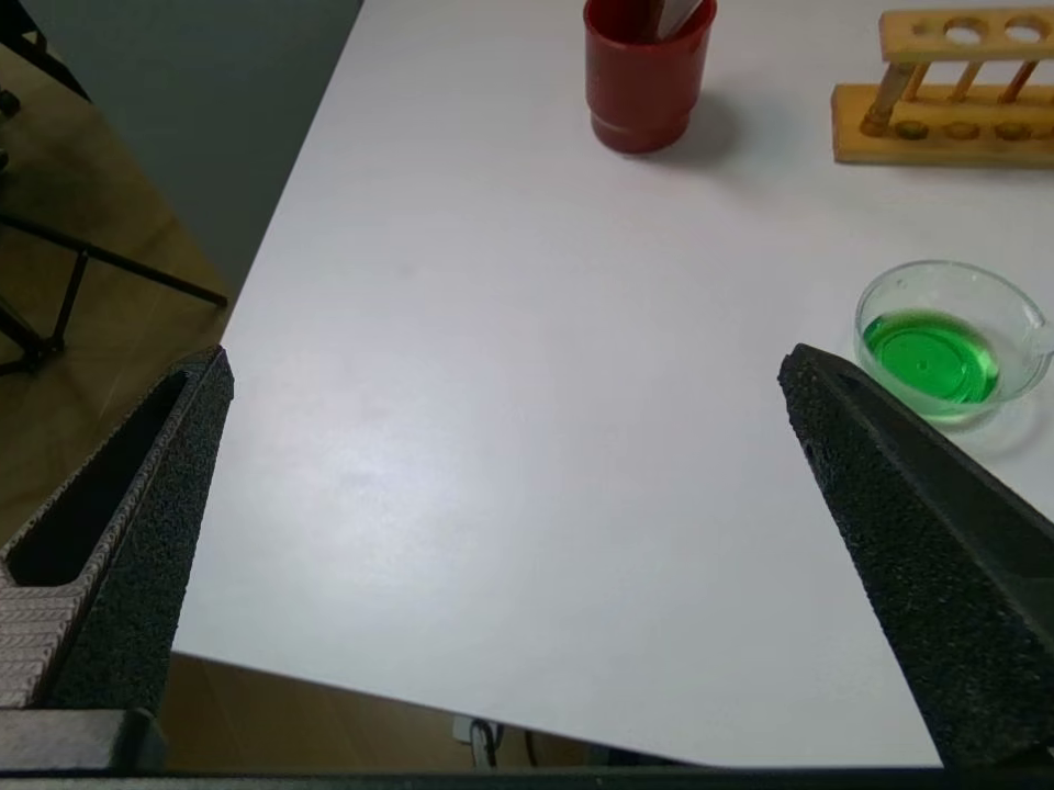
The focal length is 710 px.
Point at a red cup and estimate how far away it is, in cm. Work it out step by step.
Location: (642, 72)
Edge pixels: (586, 76), (701, 76)
Span in the image = 701 - 586 = 115 px
True span: about 7.3 cm
Depth = focal length * true span / span in the image = 710 * 7.3 / 115 = 45.1 cm
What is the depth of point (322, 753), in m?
1.09
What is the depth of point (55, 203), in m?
1.81
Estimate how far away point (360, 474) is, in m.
0.42
